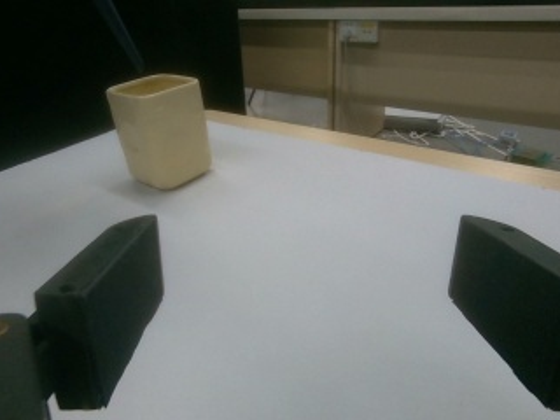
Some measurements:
Question: How far off is the cup at pixel x=156, y=105 from whoever took this picture? Use a full sentence.
Answer: The depth of the cup at pixel x=156, y=105 is 14.8 in.

Question: What's the grasp width for the cup at pixel x=156, y=105? Use a full sentence.
Answer: The cup at pixel x=156, y=105 measures 3.7 in across.

